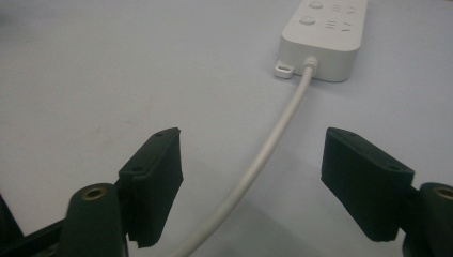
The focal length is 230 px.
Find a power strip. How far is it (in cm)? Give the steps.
Position in the image: (323, 31)
Edges: (282, 33), (360, 44)
Apparent size = √((360 − 282)² + (44 − 33)²) = 79 px
Actual size ≈ 6.2 cm
Distance from the camera = focal length × actual size / apparent size = 230 × 6.2 / 79 = 18.1 cm
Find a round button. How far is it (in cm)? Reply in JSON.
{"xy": [307, 19], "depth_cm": 20.9}
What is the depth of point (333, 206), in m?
0.128
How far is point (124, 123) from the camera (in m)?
0.179
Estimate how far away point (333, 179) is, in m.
0.091
